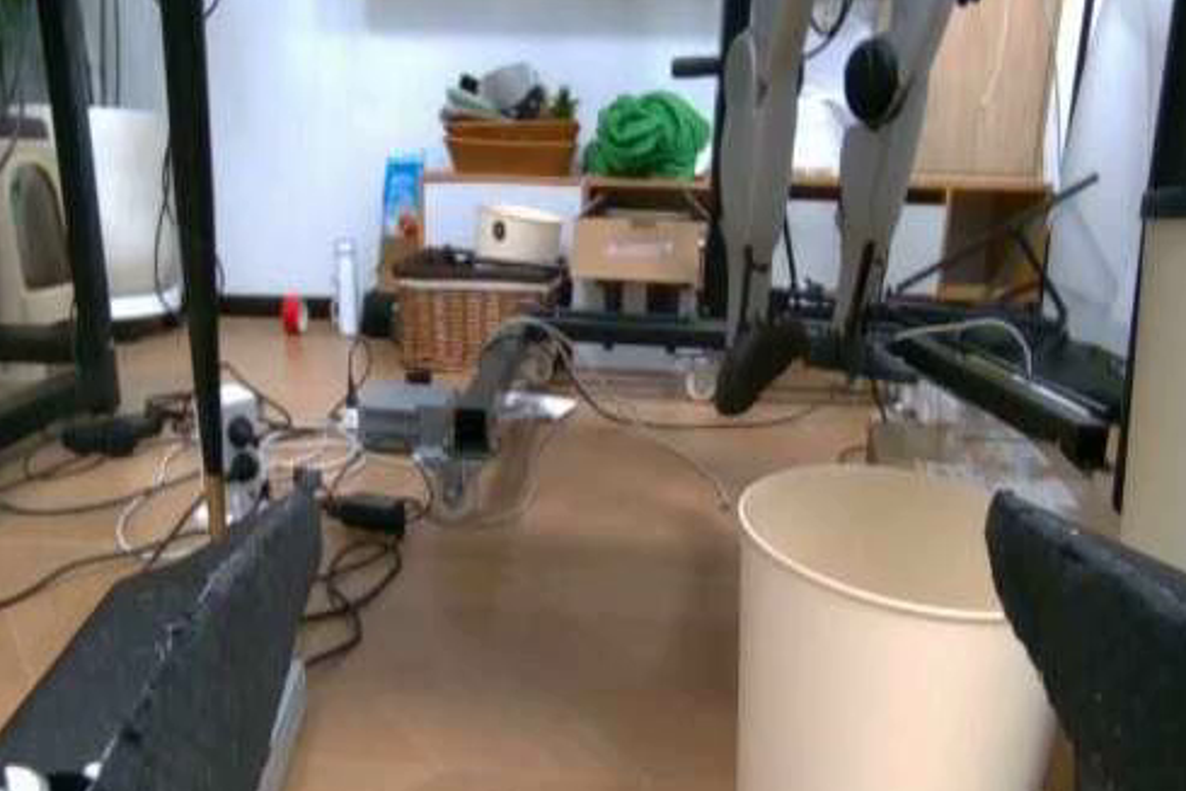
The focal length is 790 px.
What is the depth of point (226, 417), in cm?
115.4
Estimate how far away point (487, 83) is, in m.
2.239
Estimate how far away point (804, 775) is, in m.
0.499
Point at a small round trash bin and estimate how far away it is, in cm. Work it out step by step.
Location: (894, 702)
Opposite edges: (740, 741), (1049, 744)
Apparent span = sqrt((1049 - 740)^2 + (744 - 741)^2) = 309 px
Real span: about 18.9 cm
Depth = focal length * real span / apparent span = 790 * 18.9 / 309 = 48.3 cm
